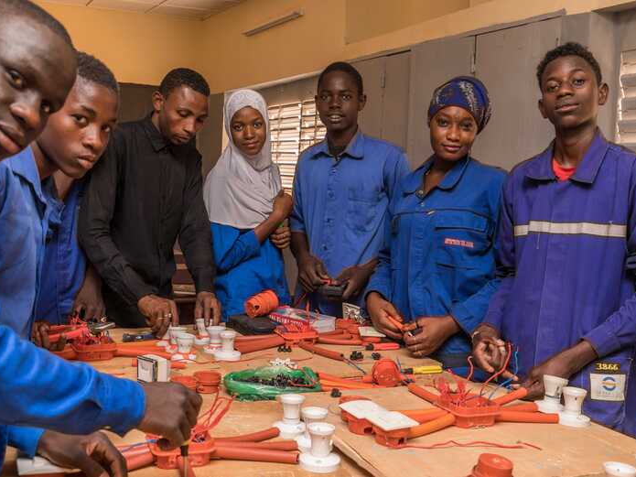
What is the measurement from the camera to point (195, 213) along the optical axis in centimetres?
306

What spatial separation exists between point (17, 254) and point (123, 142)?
1.58 m

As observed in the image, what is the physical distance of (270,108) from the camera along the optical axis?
23.4 ft

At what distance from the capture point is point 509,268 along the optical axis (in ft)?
8.06

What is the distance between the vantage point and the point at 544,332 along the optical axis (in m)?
2.21

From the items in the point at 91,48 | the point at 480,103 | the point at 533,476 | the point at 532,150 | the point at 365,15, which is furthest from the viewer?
the point at 91,48

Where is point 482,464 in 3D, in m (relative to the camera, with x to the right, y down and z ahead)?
(0.35, 0.48, 1.36)

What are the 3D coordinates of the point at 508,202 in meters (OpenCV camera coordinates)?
(0.72, -0.14, 2.43)

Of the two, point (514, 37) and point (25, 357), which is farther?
point (514, 37)

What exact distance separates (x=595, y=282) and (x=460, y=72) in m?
2.69

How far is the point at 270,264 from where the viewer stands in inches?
126

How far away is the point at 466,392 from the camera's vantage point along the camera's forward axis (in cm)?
186

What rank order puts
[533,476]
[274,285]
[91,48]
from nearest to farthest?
[533,476] → [274,285] → [91,48]

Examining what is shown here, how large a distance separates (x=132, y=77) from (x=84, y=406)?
8.08 m

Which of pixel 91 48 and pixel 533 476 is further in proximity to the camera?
pixel 91 48

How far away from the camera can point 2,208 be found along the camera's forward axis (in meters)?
1.22

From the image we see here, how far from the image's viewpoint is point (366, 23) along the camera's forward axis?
5.94 metres

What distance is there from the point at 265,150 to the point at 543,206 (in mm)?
1601

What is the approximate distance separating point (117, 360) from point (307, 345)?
0.70m

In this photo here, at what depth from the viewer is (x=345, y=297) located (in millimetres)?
3011

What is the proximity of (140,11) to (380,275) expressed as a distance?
685cm

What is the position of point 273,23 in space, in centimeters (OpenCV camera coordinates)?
(-49, -233, 691)

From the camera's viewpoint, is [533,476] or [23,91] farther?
[533,476]
